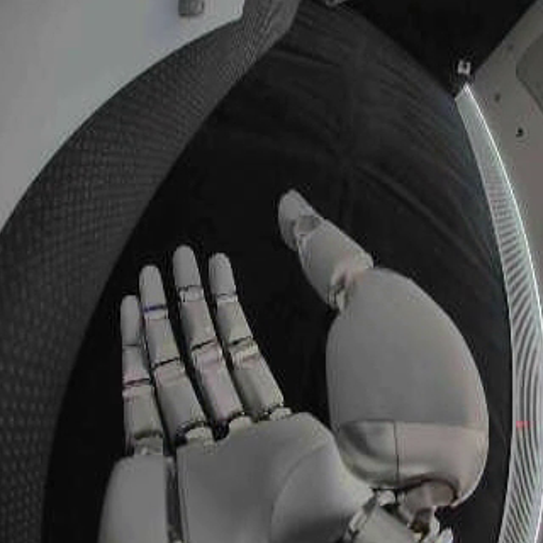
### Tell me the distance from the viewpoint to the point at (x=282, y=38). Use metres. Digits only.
0.495

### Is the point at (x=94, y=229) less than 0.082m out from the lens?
No.

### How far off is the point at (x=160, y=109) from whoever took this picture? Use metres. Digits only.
0.210

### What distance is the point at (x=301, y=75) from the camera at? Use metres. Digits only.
0.449

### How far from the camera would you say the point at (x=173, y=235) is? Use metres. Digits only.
0.284

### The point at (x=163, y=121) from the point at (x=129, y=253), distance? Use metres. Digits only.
0.134

